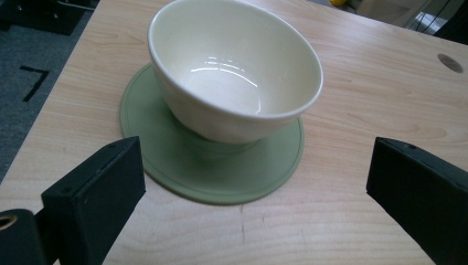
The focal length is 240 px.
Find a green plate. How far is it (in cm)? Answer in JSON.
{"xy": [216, 173], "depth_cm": 17.6}
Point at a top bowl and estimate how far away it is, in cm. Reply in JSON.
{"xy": [237, 69], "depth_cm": 22.3}
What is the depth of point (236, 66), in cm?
22.3
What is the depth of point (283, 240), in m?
0.17
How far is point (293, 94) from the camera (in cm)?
19.2
